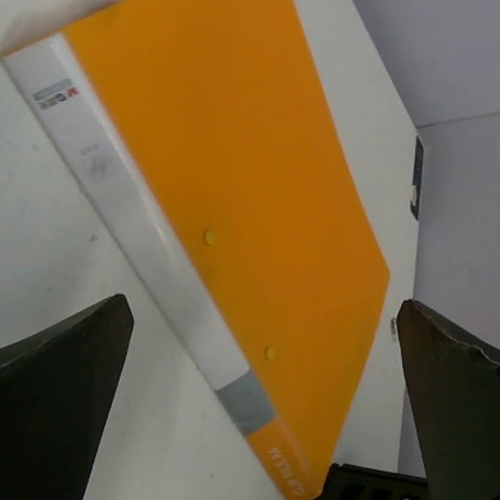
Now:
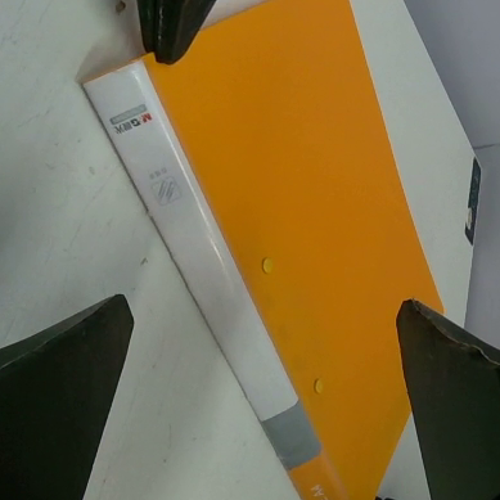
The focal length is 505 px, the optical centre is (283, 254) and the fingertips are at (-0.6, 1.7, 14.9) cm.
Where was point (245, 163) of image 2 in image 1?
[178, 139]
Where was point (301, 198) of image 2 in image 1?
[240, 173]
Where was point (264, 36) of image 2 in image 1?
[192, 9]
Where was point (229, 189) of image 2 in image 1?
[164, 164]
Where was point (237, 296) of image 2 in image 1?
[181, 269]
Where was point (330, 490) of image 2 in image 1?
[288, 451]
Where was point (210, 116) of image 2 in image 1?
[138, 91]
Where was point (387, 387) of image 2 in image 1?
[340, 348]
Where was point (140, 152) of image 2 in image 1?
[68, 128]
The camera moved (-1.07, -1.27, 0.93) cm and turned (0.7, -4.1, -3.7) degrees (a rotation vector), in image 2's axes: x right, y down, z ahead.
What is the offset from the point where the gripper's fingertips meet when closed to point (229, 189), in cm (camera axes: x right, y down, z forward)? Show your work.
Same point in image 1: (164, 164)
Lens distortion: small
Corrected for the turn = (164, 164) rotated by (-0.7, 4.1, 3.7) degrees = (207, 165)
Parallax in y = 165 - 189 = -24 px
Pixels from centre = 165 - 254 = -89 px
Depth = (focal length * move down - pixels from centre * move ahead) / parallax = (505 * (-1.27) - (-89) * 0.93) / (-24) = (-641.35 - (-82.77)) / (-24) = -558.58 / (-24) = 23.3 cm
Right of the camera = (x - centre x) * depth / focal length = (229 - 283) * 23.3 / 505 = -2.5 cm
Down from the camera = (y - centre y) * depth / focal length = (189 - 254) * 23.3 / 505 = -3.0 cm
From the fingertips = (right, down, depth) - fingertips = (-2.5, -3.0, 23.3) - (-0.6, 1.7, 14.9) = (-1.9, -4.7, 8.4) cm
Between the fingers? no
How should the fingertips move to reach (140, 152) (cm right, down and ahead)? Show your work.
Same point in image 1: (68, 128)
Lens distortion: small
Corrected for the turn = (68, 128) rotated by (-0.7, 4.1, 3.7) degrees = (118, 126)
Parallax in y = 126 - 152 = -26 px
Pixels from centre = 126 - 254 = -128 px
Depth = (focal length * move down - pixels from centre * move ahead) / parallax = (505 * (-1.27) - (-128) * 0.93) / (-26) = (-641.35 - (-119.04)) / (-26) = -522.31 / (-26) = 20.1 cm
Right of the camera = (x - centre x) * depth / focal length = (140 - 283) * 20.1 / 505 = -5.7 cm
Down from the camera = (y - centre y) * depth / focal length = (152 - 254) * 20.1 / 505 = -4.1 cm
From the fingertips = (right, down, depth) - fingertips = (-5.7, -4.1, 20.1) - (-0.6, 1.7, 14.9) = (-5.1, -5.8, 5.2) cm
Between the fingers? no
